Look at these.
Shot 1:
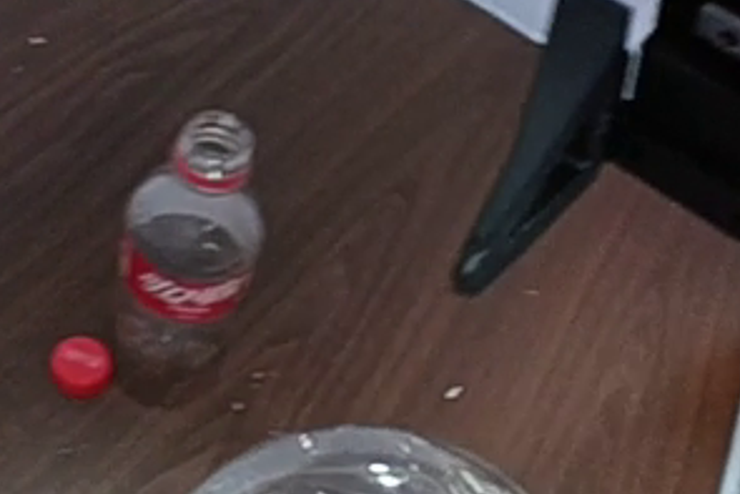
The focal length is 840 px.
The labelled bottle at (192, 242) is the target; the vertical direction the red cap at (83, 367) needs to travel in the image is up.
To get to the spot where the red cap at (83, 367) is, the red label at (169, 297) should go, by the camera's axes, 2.1 in left, 1.7 in down and 1.3 in forward.
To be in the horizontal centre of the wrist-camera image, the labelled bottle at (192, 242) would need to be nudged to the right.
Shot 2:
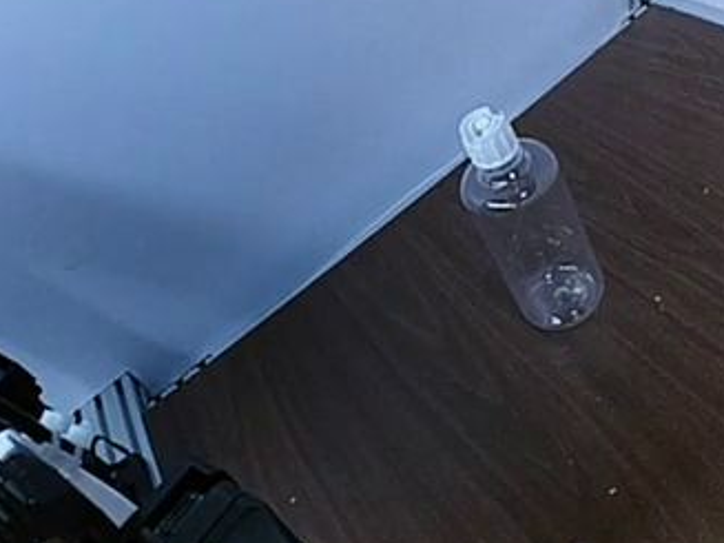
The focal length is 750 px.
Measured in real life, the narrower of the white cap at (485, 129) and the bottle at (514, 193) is the white cap.
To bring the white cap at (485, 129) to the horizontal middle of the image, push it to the left.
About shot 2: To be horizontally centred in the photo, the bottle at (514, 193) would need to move left.
